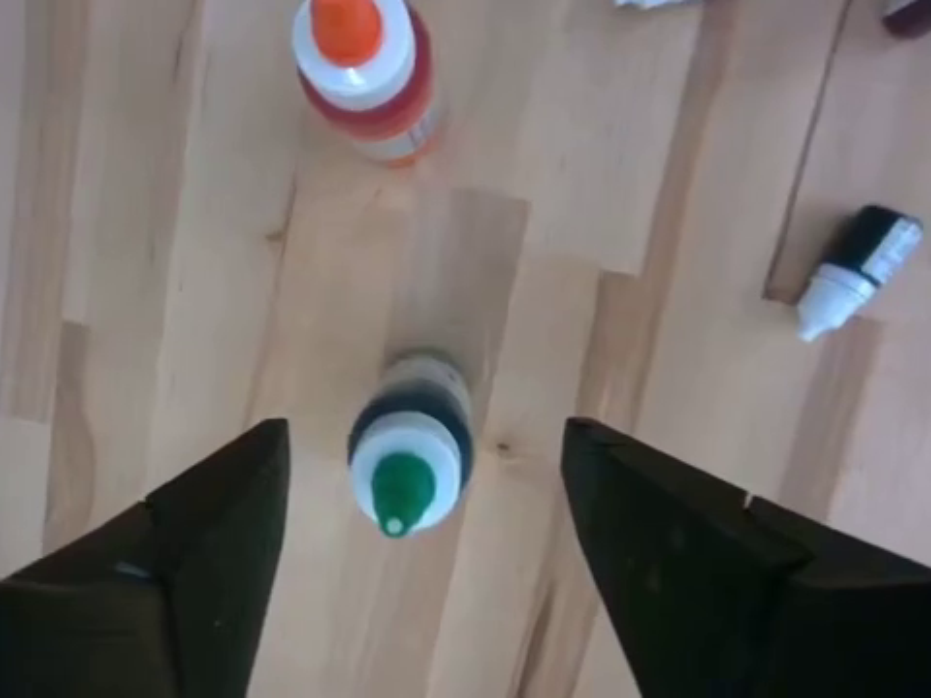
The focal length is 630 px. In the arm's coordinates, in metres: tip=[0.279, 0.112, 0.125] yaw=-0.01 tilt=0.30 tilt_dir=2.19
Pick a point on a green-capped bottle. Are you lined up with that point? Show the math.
Green-capped bottle: at (410, 462)
Where the gripper would land: (469, 352)
Offset right in the picture ≈ -0.010 m
Offset up in the picture ≈ -0.014 m
Picture right, in the arm's axes = (cos(yaw), sin(yaw)) = (cos(-0.01), sin(-0.01)) = (1.000, -0.010)
Picture up, in the arm's axes = (-sin(yaw), cos(yaw)) = (0.010, 1.000)
Move = offset right * picture right + offset up * picture up = -0.010 * (1.000, -0.010) + (-0.014) * (0.010, 1.000) = (-0.010, -0.014) m
Target = tip + move = (0.279, 0.112) + (-0.010, -0.014) = (0.269, 0.098) m
Length of the move = sqrt((-0.010)^2 + (-0.014)^2) = 0.017 m
Lined up (within 0.02 m)? 0.017 < 0.02, so yes
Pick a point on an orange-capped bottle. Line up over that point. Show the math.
Orange-capped bottle: at (369, 70)
Where the gripper would land: (469, 352)
Offset right in the picture ≈ -0.020 m
Offset up in the picture ≈ 0.075 m
Picture right, in the arm's axes = (cos(yaw), sin(yaw)) = (cos(-0.01), sin(-0.01)) = (1.000, -0.010)
Picture up, in the arm's axes = (-sin(yaw), cos(yaw)) = (0.010, 1.000)
Move = offset right * picture right + offset up * picture up = -0.020 * (1.000, -0.010) + 0.075 * (0.010, 1.000) = (-0.019, 0.075) m
Target = tip + move = (0.279, 0.112) + (-0.019, 0.075) = (0.260, 0.187) m
Length of the move = sqrt((-0.019)^2 + 0.075^2) = 0.077 m
Lined up before moving (within 0.02 m)? 0.077 >= 0.02, so no
